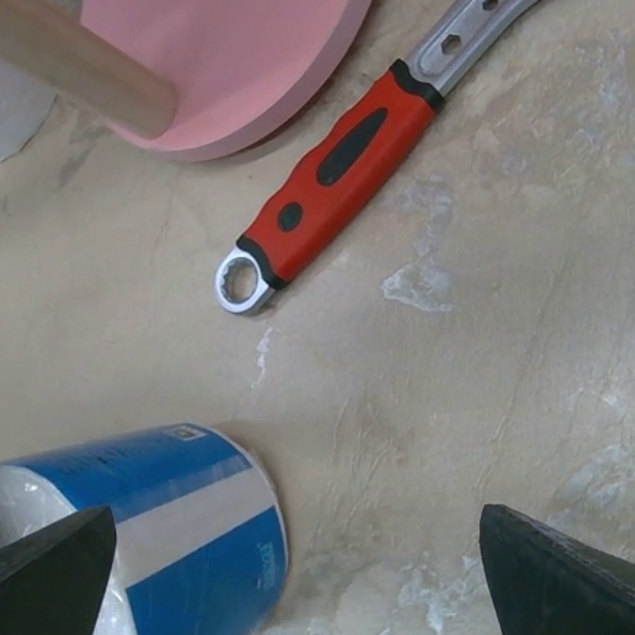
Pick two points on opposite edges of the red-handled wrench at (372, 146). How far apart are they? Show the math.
True size ≈ 3.3 cm
Endpoints: (340, 119), (396, 167)
Size in the image = √((396 − 340)² + (167 − 119)²) = 74 px
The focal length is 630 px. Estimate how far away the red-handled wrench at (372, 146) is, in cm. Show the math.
Distance = focal length × true size ÷ size in the image = 630 × 3.3 ÷ 74 = 28.1 cm
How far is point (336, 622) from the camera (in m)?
0.270
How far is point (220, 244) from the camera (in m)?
0.322
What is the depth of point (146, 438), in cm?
26.3
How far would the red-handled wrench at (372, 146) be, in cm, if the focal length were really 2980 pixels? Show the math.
Distance = focal length × true size ÷ size in the image = 2980 × 3.3 ÷ 74 = 132.9 cm
